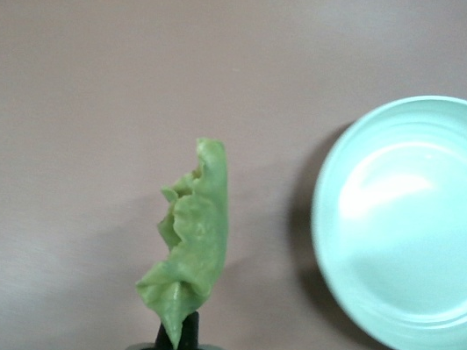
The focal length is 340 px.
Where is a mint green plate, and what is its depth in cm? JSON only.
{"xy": [397, 200], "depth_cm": 27.7}
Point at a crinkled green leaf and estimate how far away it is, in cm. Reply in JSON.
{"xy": [175, 288], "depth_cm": 12.2}
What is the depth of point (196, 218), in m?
0.13
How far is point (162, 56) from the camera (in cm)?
28.3
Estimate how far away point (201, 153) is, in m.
0.14
